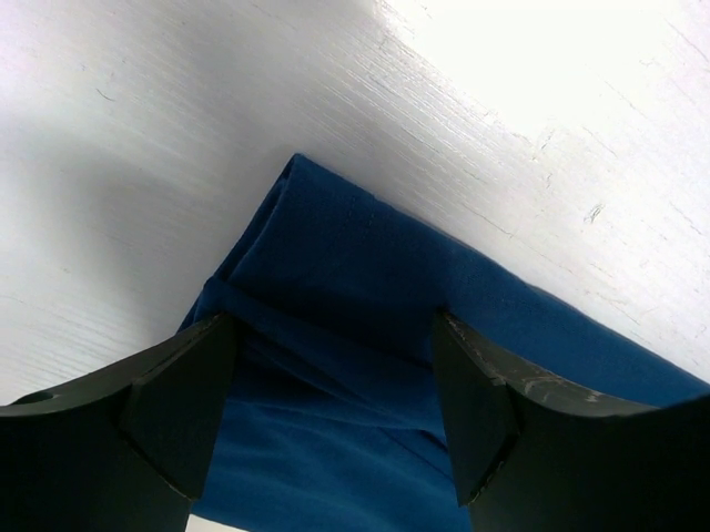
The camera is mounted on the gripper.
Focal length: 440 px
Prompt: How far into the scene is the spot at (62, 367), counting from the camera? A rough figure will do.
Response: 17 cm.

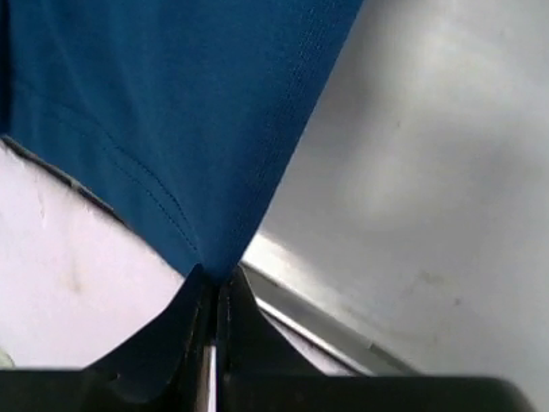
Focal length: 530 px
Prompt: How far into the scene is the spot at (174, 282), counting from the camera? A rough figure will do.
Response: 23 cm.

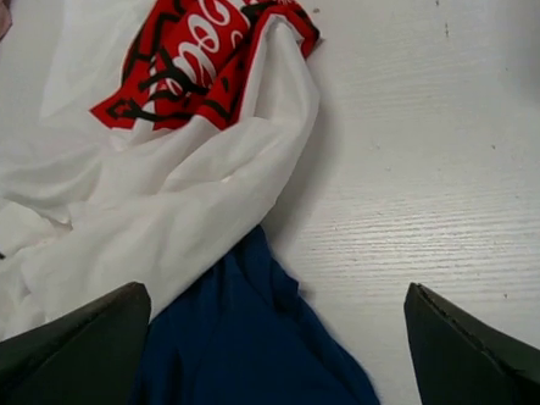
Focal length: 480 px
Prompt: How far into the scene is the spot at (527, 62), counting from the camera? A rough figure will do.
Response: 37 cm.

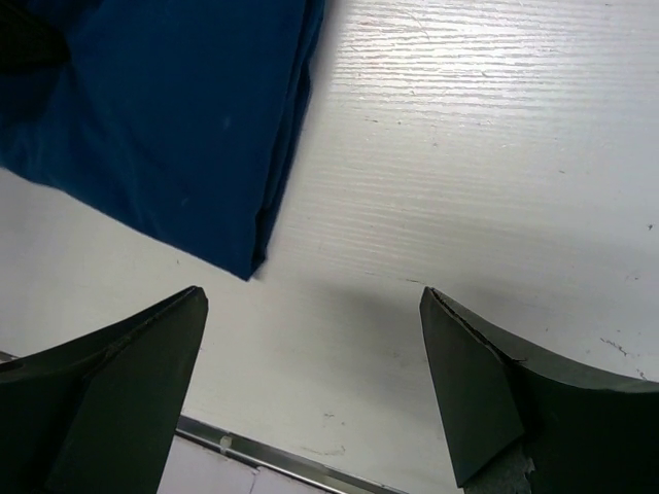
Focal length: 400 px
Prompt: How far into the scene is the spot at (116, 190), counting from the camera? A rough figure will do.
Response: 28 cm.

